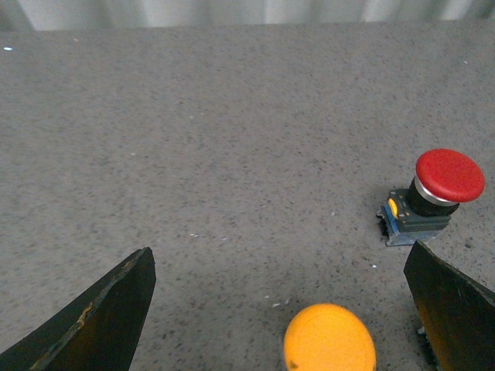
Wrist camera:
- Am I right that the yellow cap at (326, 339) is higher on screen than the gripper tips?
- No.
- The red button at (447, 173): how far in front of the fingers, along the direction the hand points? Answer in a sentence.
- Along where the gripper points, the separation between its tips and the red button at (447, 173) is 3.3 inches.
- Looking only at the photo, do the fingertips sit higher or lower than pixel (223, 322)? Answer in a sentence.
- The fingertips are higher in the photo.
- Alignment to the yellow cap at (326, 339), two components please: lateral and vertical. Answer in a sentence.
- The alignment correction needed for the yellow cap at (326, 339) in the gripper's own frame is 0.9 inches right and 1.9 inches down.
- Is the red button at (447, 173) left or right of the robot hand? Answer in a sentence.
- To reach the red button at (447, 173), the hand has to go right.
